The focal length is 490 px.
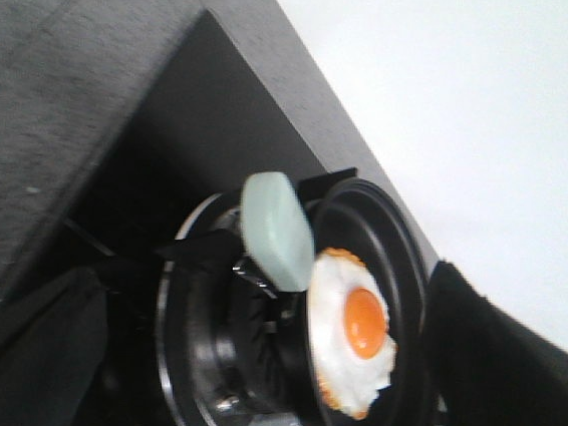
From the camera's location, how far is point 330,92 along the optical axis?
498mm

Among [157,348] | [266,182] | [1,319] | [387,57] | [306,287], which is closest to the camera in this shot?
[1,319]

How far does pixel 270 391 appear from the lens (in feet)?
0.902

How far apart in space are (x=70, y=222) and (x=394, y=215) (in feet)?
0.677

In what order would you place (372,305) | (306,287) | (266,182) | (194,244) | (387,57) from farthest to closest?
(387,57), (372,305), (194,244), (306,287), (266,182)

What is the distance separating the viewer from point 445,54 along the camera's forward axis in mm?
443

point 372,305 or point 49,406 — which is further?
point 372,305

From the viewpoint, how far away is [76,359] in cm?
8.9

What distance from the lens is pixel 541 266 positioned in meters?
0.649

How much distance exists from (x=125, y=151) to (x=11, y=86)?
6.3cm

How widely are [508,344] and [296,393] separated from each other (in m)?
0.169

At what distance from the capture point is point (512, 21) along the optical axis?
405 mm

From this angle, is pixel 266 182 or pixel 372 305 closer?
pixel 266 182

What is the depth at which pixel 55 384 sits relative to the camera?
83mm

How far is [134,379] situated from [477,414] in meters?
0.197

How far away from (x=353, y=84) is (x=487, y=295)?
41.5 cm

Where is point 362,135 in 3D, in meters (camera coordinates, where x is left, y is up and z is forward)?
(-0.087, 0.086, 0.544)

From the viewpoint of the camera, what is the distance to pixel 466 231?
63.1 cm

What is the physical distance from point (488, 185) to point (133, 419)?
1.503 ft

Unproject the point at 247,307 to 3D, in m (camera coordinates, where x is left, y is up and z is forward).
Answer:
(0.020, -0.052, 0.273)

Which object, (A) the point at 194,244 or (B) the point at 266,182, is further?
(A) the point at 194,244

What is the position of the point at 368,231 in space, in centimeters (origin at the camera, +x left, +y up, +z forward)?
(-5.9, -1.2, 34.2)

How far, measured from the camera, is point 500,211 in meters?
0.588
